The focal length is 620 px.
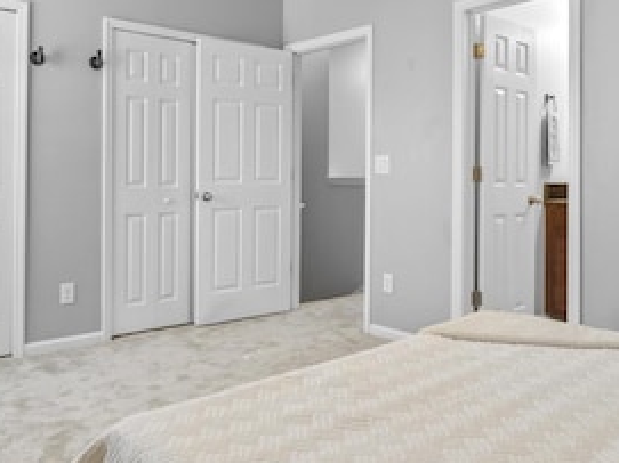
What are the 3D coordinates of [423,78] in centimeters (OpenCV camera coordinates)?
(70, -95, 377)

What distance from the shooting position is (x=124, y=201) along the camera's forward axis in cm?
397

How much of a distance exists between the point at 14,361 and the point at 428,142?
272cm

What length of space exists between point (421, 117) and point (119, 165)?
1.93 meters

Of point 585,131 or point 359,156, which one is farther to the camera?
point 359,156

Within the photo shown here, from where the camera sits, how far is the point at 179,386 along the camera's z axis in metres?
3.13

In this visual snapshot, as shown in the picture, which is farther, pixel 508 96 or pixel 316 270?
pixel 316 270

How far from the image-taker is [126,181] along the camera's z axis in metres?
3.97

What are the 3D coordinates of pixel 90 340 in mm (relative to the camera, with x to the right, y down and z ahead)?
(-1366, 668, 3862)

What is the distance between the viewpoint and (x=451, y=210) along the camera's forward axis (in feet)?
12.1

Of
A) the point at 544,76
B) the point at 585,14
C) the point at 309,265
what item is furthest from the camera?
the point at 309,265

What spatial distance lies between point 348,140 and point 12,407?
3.61 metres

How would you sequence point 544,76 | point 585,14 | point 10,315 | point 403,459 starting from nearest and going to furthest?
point 403,459 < point 585,14 < point 10,315 < point 544,76

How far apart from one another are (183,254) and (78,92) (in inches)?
50.2

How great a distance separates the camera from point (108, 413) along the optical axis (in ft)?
9.09

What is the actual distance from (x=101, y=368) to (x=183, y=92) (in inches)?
74.6

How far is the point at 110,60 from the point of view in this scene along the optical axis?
3.83 m

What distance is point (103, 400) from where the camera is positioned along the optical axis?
293 centimetres

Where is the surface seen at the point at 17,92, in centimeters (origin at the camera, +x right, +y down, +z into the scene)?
(-168, -81, 346)

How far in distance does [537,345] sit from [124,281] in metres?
2.85

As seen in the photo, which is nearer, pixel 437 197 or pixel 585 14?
pixel 585 14

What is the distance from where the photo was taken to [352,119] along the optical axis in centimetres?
553

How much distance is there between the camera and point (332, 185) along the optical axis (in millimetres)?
5661
